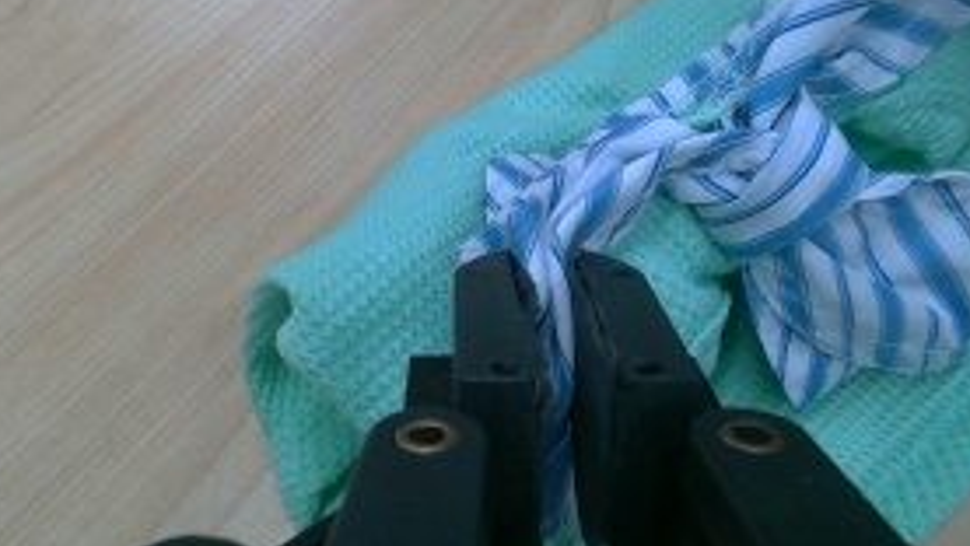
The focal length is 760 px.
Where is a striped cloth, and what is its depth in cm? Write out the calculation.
Location: (887, 260)
Edges: (688, 66), (911, 372)
Size in the image = √((911 - 688)² + (372 - 66)²) = 379 px
Real size ≈ 6.1 cm
Depth = focal length × real size / size in the image = 760 × 6.1 / 379 = 12.2 cm
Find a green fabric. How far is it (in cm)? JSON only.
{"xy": [351, 302], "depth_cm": 11.3}
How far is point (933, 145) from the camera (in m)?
0.140
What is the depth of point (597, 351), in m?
0.081
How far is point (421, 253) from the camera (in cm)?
12.1
